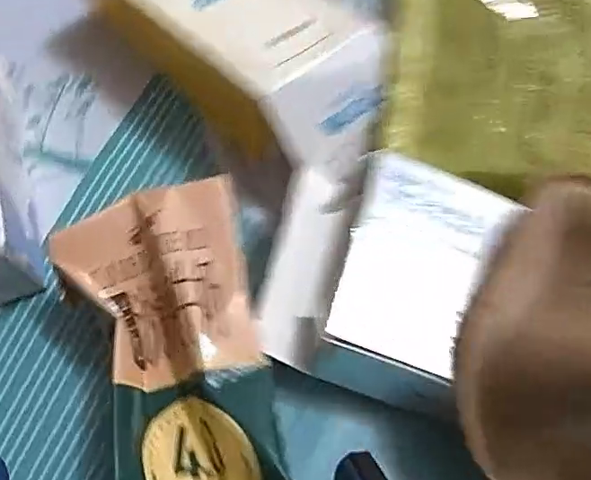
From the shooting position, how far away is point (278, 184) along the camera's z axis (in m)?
0.177

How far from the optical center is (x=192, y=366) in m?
0.117

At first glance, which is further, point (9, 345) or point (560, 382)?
point (9, 345)

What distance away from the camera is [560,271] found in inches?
5.05

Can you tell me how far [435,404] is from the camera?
138mm

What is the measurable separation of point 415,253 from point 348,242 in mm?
18

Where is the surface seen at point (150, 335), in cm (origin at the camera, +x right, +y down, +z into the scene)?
(-3.3, 2.2, 12.1)

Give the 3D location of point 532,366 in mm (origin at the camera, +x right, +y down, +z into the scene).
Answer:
(55, 26, 115)

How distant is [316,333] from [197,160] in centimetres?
7.8

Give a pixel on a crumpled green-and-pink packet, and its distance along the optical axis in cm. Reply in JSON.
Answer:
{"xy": [188, 388], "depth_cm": 11.6}

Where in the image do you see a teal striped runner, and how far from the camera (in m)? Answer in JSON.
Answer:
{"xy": [26, 414], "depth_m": 0.142}

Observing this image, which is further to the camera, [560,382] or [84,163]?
[84,163]

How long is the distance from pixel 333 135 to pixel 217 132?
0.154ft

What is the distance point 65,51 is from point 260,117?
0.107m

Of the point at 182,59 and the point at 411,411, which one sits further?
the point at 182,59

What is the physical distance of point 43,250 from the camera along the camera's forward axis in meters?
0.166

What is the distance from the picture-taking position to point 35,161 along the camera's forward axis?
0.593ft

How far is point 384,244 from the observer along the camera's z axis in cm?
14.2

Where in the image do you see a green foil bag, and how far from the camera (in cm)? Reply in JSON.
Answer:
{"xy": [574, 56], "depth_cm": 14.6}

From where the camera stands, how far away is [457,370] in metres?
0.127
